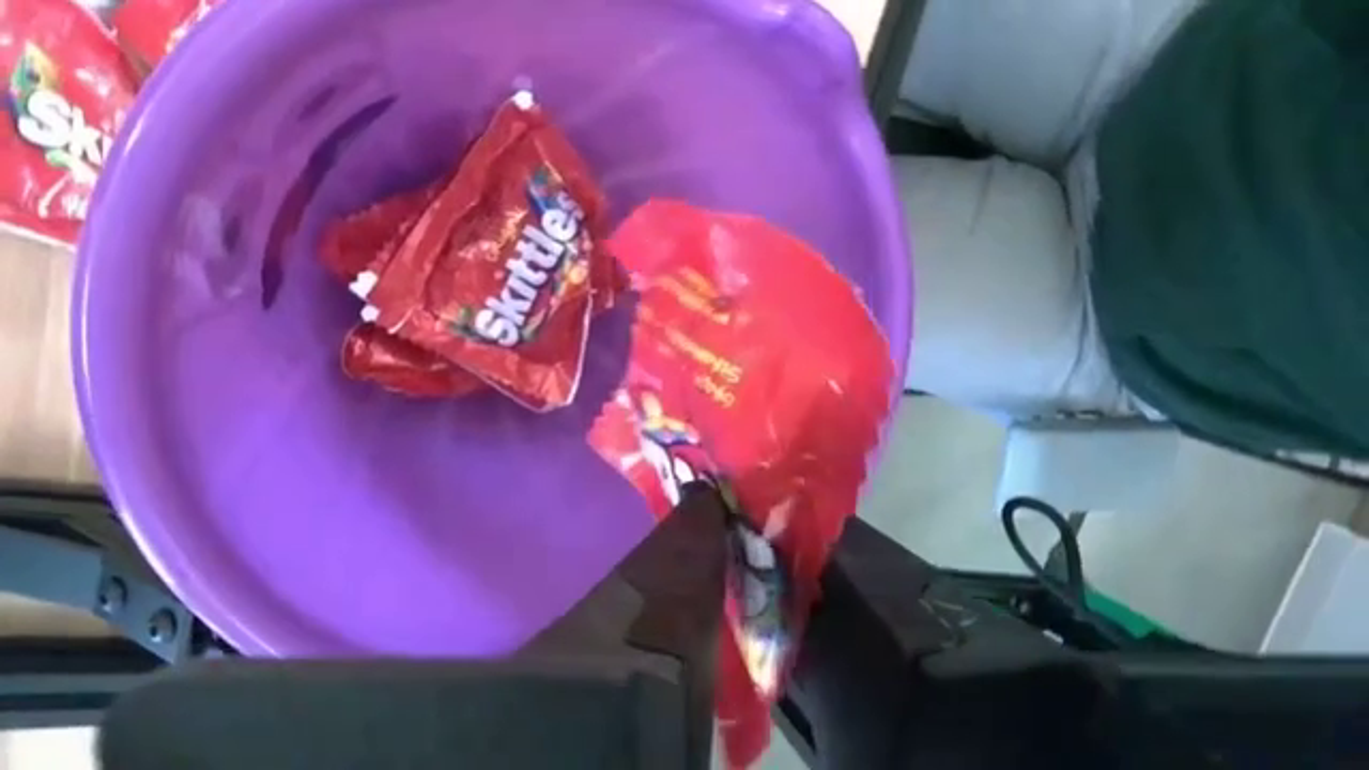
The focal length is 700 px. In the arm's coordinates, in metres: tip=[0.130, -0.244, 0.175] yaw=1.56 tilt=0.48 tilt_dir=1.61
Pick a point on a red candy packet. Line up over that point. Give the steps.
Red candy packet: pixel (749, 418)
Going straight down, the gripper lands at: (547, 348)
Gap right in the image ~ -0.008 m, after correcting for the viewing angle (in raw pixels, the point is right of the landing spot)
Gap up in the image ~ 0.021 m, after correcting for the viewing angle (in raw pixels, the point is below the landing spot)
Image right, in the arm's axes = (cos(yaw), sin(yaw)) = (cos(1.56), sin(1.56)) = (0.011, 1.000)
Image up, in the arm's axes = (-sin(yaw), cos(yaw)) = (-1.000, 0.011)
Move = gap right * image right + gap up * image up = -0.008 * (0.011, 1.000) + 0.021 * (-1.000, 0.011) = (-0.021, -0.008) m
Target = tip + move = (0.130, -0.244) + (-0.021, -0.008) = (0.109, -0.252) m
Length of the move = sqrt((-0.021)**2 + (-0.008)**2) = 0.022 m
Lined up before moving (within 0.02 m)? 0.022 >= 0.02, so no
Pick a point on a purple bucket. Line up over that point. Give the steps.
Purple bucket: pixel (257, 514)
Going straight down, the gripper lands at: (547, 348)
Gap right in the image ~ -0.075 m
Gap up in the image ~ -0.014 m
Image right, in the arm's axes = (cos(yaw), sin(yaw)) = (cos(1.56), sin(1.56)) = (0.011, 1.000)
Image up, in the arm's axes = (-sin(yaw), cos(yaw)) = (-1.000, 0.011)
Move = gap right * image right + gap up * image up = -0.075 * (0.011, 1.000) + (-0.014) * (-1.000, 0.011) = (0.013, -0.075) m
Target = tip + move = (0.130, -0.244) + (0.013, -0.075) = (0.143, -0.319) m
Length of the move = sqrt(0.013**2 + (-0.075)**2) = 0.076 m
Lined up before moving (within 0.02 m)? 0.076 >= 0.02, so no
